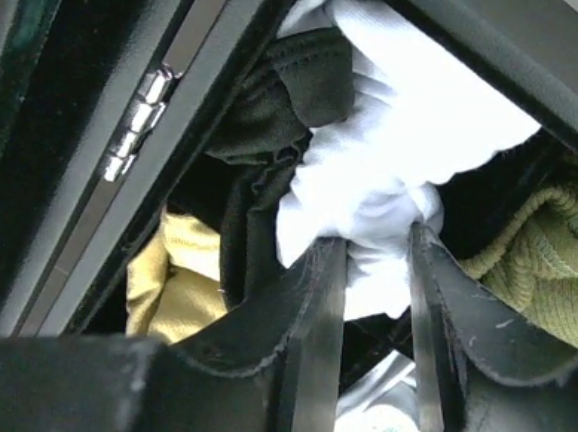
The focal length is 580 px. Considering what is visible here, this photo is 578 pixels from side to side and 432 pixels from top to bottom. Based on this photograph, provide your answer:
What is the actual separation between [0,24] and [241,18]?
0.118 feet

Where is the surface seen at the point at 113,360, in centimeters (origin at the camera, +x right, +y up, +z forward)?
(-1.0, -0.8, 3.7)

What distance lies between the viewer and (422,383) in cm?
11.0

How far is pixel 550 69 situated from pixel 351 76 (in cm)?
4.0

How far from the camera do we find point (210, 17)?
10.0 cm

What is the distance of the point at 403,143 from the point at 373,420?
0.097m

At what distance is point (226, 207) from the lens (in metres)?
0.149

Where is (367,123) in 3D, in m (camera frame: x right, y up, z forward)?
(0.017, 0.019, 0.120)

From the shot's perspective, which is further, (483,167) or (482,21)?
(483,167)

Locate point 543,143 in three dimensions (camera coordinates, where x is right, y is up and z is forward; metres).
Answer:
(0.057, 0.016, 0.123)

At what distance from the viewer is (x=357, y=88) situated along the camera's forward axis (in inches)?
4.64

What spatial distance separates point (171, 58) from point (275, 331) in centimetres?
5.4

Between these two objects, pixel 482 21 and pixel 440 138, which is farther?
pixel 440 138

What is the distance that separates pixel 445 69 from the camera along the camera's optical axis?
10.5 centimetres

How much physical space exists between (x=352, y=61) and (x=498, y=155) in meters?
0.043

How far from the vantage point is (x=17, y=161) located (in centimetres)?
11.8

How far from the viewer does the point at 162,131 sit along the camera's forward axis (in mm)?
118

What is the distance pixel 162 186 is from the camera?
5.08 inches

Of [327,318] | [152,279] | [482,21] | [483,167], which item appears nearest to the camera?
[482,21]

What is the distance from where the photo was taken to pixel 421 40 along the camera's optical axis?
0.103 metres

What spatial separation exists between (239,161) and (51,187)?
39mm

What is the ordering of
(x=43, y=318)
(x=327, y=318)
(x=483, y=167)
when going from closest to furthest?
(x=327, y=318) < (x=483, y=167) < (x=43, y=318)

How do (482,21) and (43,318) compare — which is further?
(43,318)
